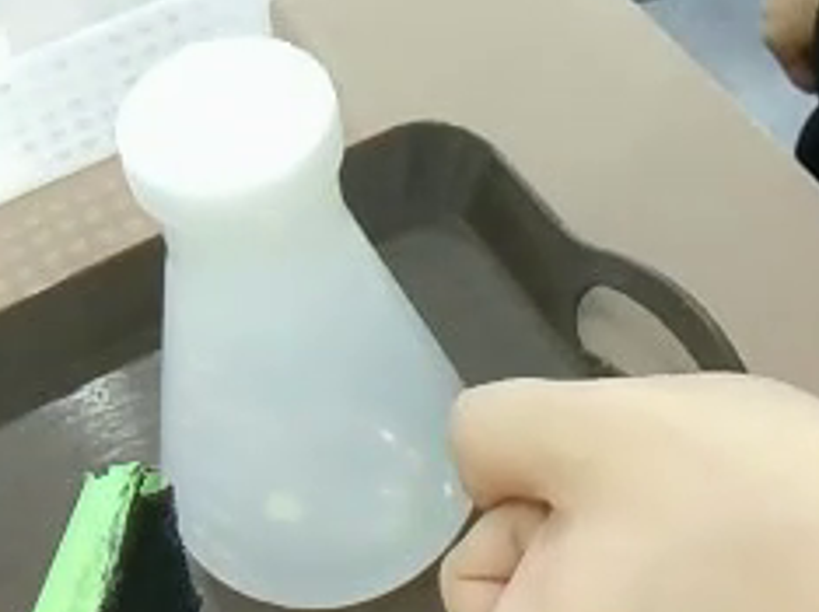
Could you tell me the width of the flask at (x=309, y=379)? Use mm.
64 mm
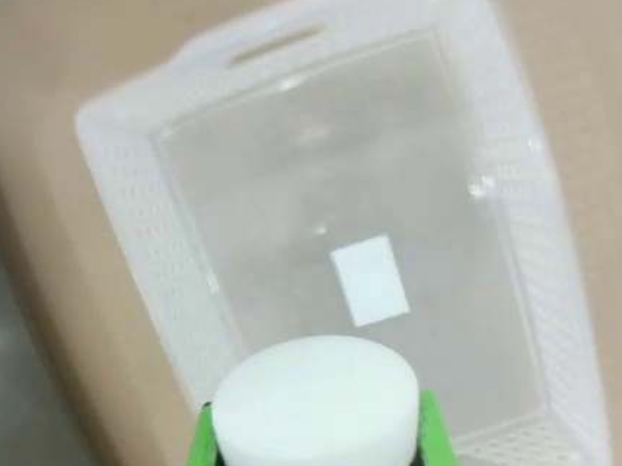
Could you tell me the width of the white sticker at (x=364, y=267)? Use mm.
36 mm
